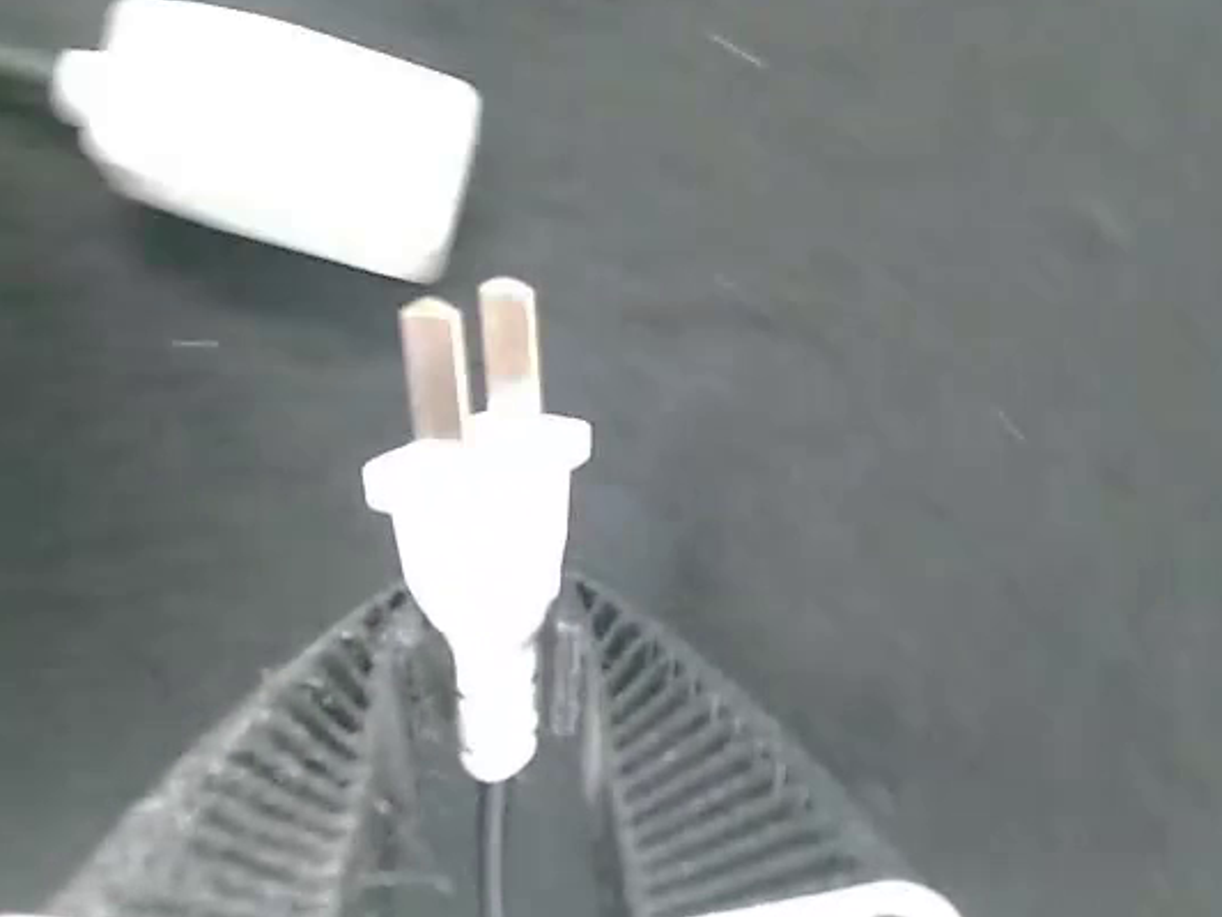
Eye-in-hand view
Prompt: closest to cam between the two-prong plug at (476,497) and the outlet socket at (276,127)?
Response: Pretty sure it's the two-prong plug.

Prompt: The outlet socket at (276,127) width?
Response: The outlet socket at (276,127): about 3.3 cm.

